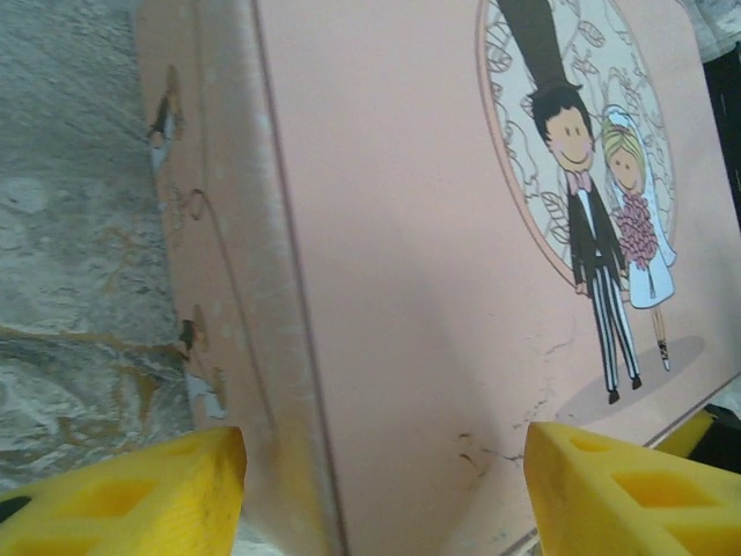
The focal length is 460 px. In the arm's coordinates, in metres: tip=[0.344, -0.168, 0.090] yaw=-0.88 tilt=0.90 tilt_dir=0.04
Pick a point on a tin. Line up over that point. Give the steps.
Tin: at (382, 291)
Spot straight below the gripper: (382, 449)
Offset right in the picture ≈ -0.009 m
Offset up in the picture ≈ 0.030 m
Picture right, in the arm's axes = (cos(yaw), sin(yaw)) = (cos(-0.88), sin(-0.88)) = (0.637, -0.771)
Picture up, in the arm's axes = (-sin(yaw), cos(yaw)) = (0.771, 0.637)
Move = offset right × picture right + offset up × picture up = -0.009 × (0.637, -0.771) + 0.030 × (0.771, 0.637) = (0.017, 0.026) m
Target = tip + move = (0.344, -0.168) + (0.017, 0.026) = (0.361, -0.142) m
Distance to move = √(0.017² + 0.026²) = 0.031 m
Lined up to begin with (within 0.02 m)? 0.031 ≥ 0.02, so no
